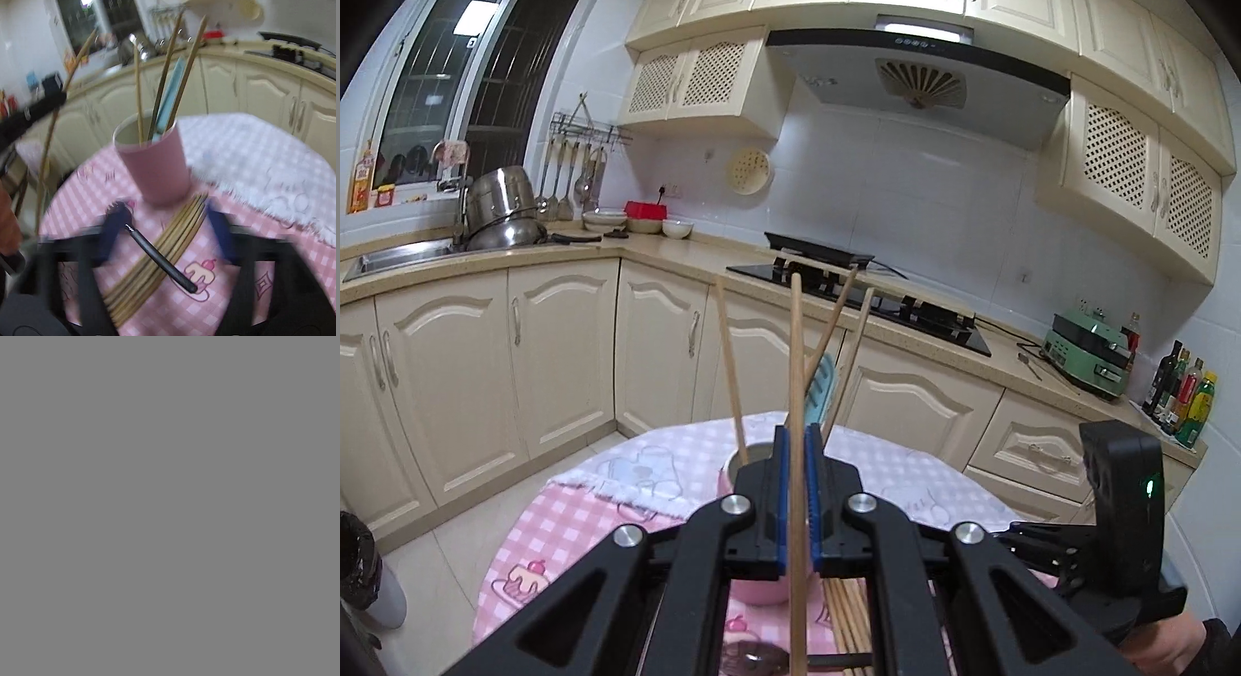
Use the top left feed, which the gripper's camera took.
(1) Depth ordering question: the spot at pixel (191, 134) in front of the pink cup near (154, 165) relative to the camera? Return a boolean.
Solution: False
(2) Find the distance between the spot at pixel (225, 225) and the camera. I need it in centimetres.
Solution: 8.5 centimetres from the camera.
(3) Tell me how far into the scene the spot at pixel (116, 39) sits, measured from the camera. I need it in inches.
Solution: It's 39.5 inches away.
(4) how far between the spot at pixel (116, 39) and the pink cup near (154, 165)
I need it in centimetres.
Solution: It's about 146.2 centimetres.
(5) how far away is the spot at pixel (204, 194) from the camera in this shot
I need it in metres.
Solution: It's roughly 0.223 metres from the lens.
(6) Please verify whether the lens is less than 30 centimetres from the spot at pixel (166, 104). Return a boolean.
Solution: True
